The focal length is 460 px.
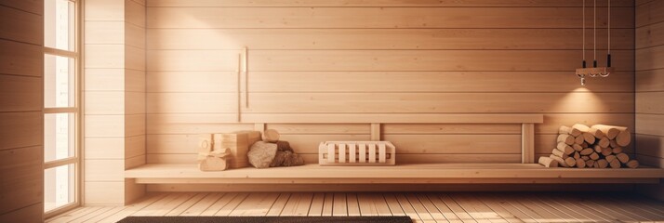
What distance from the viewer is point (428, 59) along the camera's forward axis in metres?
4.54

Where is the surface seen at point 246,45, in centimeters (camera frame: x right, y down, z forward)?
(-83, -65, 454)

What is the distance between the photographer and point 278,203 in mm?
4191

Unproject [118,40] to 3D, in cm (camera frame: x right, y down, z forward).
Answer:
(-190, -63, 412)

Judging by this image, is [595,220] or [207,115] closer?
[595,220]

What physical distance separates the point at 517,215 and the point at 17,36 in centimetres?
387

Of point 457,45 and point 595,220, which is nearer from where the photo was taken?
point 595,220

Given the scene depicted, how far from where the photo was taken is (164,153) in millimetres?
4586

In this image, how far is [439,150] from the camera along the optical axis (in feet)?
15.0

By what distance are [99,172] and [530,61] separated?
4147 millimetres

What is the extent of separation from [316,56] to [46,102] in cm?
233

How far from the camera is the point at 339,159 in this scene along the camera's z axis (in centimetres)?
418

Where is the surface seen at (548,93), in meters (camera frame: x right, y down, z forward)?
(2.12, -0.18, 4.54)

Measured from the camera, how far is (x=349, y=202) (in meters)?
4.22

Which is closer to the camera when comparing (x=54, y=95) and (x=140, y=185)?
(x=54, y=95)

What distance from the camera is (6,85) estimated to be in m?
2.99

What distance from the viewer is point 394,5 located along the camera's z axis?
4547 mm

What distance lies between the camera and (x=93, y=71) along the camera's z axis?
13.4 ft

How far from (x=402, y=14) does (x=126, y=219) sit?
3.04 meters

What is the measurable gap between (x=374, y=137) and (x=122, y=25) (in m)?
2.52

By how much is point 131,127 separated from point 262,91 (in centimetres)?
125
